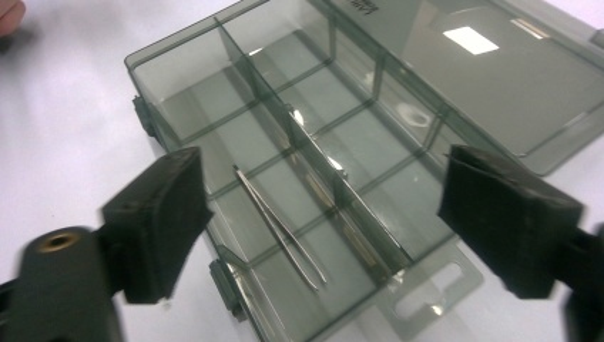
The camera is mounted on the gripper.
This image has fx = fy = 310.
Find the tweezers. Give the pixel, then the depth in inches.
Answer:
(275, 227), 7in
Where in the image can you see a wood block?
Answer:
This image doesn't seem to have a wood block in it.
